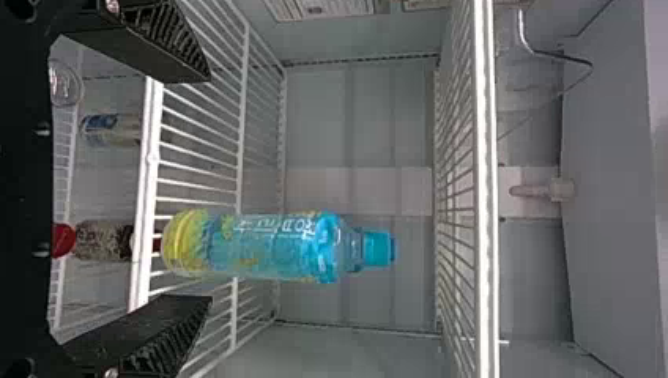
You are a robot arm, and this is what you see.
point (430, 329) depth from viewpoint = 55.8 centimeters
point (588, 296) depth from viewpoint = 46.4 centimeters
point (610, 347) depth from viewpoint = 42.1 centimeters
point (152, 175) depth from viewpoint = 30.3 centimeters
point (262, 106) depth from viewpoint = 59.2 centimeters
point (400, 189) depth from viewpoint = 59.0 centimeters
